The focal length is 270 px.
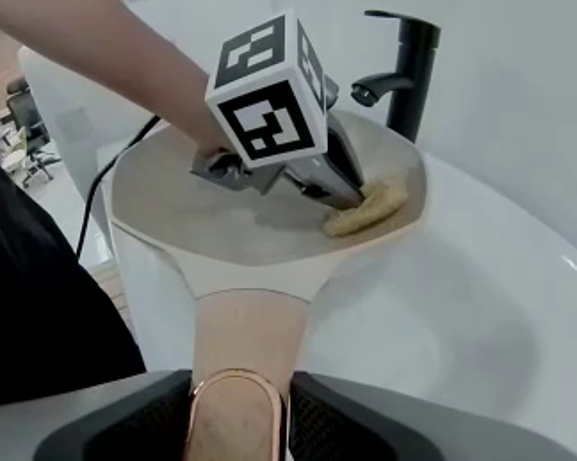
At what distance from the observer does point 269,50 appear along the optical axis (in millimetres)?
144

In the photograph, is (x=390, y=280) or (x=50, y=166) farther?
(x=50, y=166)

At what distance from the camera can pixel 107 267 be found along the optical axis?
1514 mm

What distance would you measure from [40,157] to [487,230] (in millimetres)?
4763

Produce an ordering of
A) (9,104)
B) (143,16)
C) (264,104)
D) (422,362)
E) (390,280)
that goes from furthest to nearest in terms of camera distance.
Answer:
(9,104)
(143,16)
(390,280)
(422,362)
(264,104)

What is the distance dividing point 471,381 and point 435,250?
0.419ft

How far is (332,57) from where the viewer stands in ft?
1.483

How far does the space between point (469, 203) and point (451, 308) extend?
14.1 cm

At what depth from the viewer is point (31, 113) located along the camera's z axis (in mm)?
2567

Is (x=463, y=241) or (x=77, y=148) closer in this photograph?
(x=463, y=241)

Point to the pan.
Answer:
(193,216)

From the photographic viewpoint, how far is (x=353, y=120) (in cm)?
33.7

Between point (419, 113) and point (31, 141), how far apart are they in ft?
15.214

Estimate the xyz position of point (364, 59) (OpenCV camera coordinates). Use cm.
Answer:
(13.1, -28.0, 40.7)

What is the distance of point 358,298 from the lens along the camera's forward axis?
235 millimetres

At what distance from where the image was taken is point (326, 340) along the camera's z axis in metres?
0.211

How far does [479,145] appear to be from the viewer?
0.322 meters

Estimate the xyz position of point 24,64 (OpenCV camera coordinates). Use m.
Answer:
(-0.432, -0.296, 0.285)
